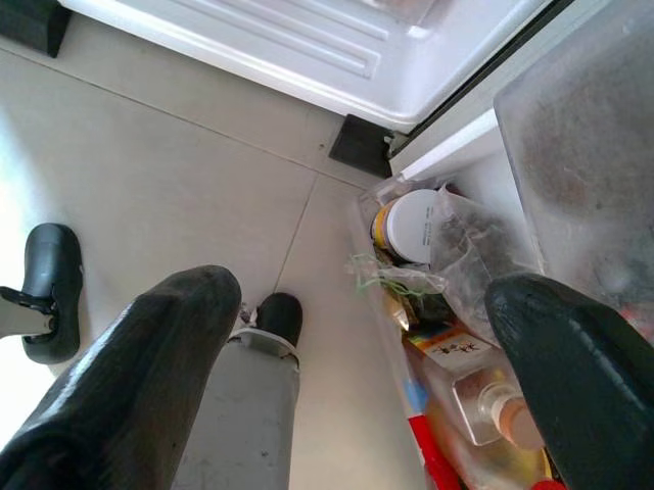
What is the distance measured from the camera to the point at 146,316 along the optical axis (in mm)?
69

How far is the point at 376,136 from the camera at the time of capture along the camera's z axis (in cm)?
60.6

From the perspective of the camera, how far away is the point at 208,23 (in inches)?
21.48

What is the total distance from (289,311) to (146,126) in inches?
13.94

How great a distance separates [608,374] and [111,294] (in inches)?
25.93

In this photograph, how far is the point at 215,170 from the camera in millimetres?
630

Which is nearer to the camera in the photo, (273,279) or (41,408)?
(41,408)

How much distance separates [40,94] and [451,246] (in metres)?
0.626

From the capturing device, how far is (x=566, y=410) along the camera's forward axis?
0.245ft

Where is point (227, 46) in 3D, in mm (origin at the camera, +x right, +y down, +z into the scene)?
(-135, -266, 551)

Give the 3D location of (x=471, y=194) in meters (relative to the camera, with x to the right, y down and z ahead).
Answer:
(0.156, -0.054, 0.447)

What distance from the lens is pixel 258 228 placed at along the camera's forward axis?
0.636 meters

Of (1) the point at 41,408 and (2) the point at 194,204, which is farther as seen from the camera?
(2) the point at 194,204

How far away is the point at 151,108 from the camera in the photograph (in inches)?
24.43

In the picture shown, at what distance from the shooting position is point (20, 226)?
601 millimetres

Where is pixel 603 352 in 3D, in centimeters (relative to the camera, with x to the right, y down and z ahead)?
(4.4, 1.7, 6.5)

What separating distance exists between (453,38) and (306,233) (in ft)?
1.094

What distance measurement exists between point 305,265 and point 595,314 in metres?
0.578

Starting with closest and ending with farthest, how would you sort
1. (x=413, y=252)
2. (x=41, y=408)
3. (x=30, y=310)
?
(x=41, y=408)
(x=413, y=252)
(x=30, y=310)

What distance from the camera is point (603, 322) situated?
7.0 cm

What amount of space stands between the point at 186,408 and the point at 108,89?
0.673 metres

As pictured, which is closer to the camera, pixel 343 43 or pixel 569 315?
pixel 569 315

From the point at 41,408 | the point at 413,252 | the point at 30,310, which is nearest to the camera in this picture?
the point at 41,408
